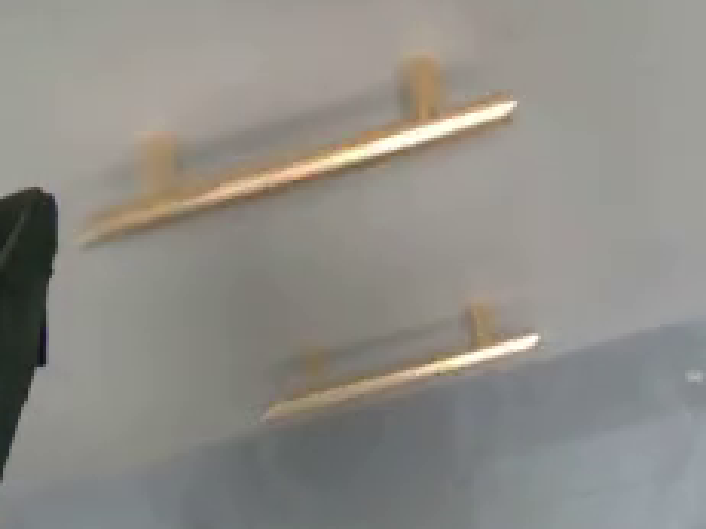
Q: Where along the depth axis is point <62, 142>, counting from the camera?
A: 12.0 in, roughly.
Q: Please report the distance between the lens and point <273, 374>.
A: About 18.9 in.
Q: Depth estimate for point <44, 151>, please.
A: Around 12.0 in.
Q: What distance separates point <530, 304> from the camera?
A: Roughly 18.3 in from the viewpoint.
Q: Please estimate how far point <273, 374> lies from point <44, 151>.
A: I get 8.0 in.
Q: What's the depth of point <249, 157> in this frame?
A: 12.9 in, roughly.
